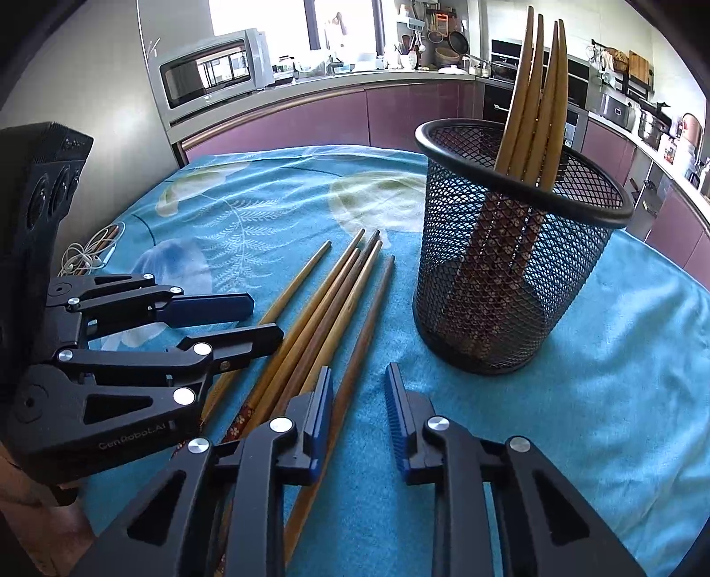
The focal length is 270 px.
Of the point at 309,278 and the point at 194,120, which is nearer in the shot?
the point at 309,278

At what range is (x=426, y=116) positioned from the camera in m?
1.225

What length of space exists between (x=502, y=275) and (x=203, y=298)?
0.481 ft

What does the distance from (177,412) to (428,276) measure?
0.115 meters

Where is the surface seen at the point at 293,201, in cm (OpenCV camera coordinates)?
(-6.0, -10.2, 24.5)

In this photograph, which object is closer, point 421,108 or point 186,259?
point 186,259

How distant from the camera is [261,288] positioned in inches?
6.95

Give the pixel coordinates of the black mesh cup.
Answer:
(519, 249)

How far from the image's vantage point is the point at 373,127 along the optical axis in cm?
96.5

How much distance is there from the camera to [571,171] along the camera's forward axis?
0.086 m

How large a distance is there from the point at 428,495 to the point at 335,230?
18.8 cm

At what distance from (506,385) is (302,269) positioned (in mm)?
144

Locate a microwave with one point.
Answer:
(209, 70)

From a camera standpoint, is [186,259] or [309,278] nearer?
[309,278]

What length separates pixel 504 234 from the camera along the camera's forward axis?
0.073 m

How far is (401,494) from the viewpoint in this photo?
9.4 cm

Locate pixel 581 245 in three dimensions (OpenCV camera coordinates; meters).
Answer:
(0.073, -0.020, 0.065)

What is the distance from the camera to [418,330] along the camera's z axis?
0.145 metres

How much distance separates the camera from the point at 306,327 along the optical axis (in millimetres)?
148
